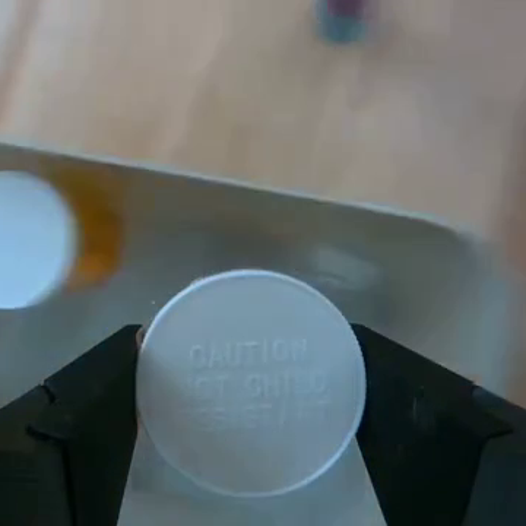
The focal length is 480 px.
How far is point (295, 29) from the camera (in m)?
0.216
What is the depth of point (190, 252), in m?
0.219
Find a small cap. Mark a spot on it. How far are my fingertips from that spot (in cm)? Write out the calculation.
Where the fingertips would meet: pixel (248, 349), depth ~ 11.0 cm
Small cap: pixel (252, 380), depth ~ 8.9 cm
Ahead = object depth - fingertip depth = 8.9 - 11.0 = -2.1 cm
Right of the fingertips ~ -0.1 cm
Down from the fingertips ~ 0.2 cm
Total distance = sqrt(ahead**2 + right**2 + down**2) = sqrt((-2.1)**2 + (-0.1)**2 + 0.2**2) = 2.1 cm
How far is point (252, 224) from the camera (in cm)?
21.1
